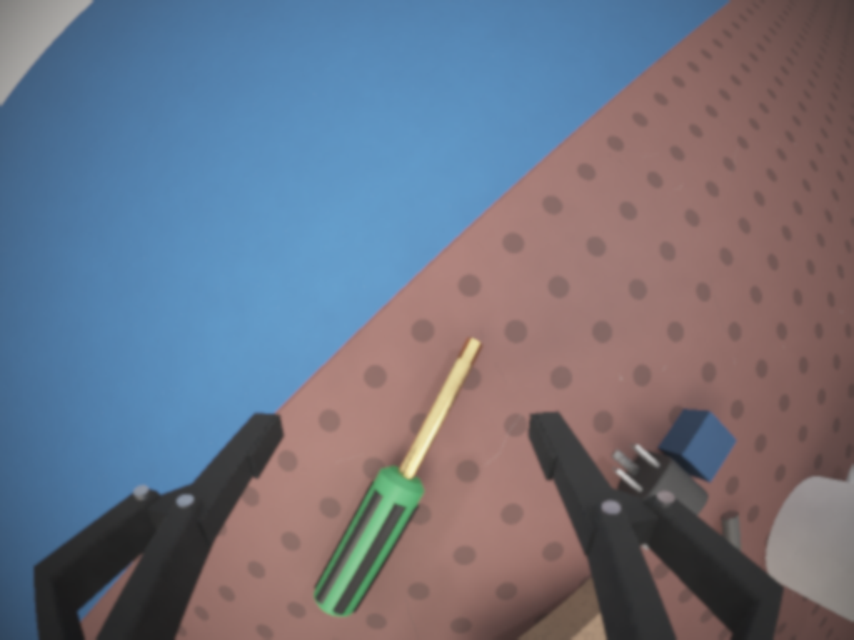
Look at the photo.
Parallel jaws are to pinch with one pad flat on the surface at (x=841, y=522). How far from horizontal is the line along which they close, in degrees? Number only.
0

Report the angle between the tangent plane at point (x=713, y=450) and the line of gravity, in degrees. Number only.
90

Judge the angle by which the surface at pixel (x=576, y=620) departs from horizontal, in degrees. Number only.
89

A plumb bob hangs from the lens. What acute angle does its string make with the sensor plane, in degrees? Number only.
81

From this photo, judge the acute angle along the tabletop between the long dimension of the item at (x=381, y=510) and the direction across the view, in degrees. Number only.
63

